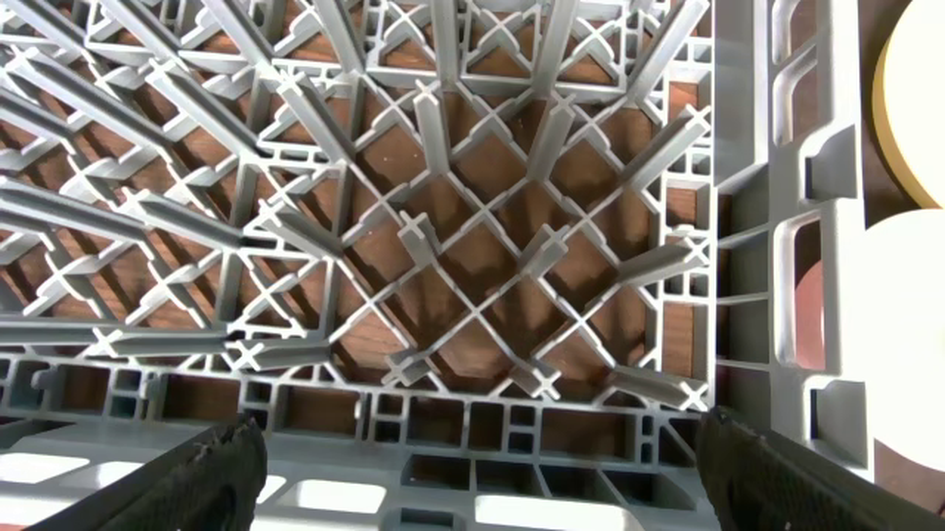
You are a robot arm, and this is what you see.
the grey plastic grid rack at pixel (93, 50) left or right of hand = left
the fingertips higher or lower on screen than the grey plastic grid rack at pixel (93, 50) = lower
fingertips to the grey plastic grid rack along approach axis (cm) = 22.9
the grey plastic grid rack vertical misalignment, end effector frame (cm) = up: 6.3
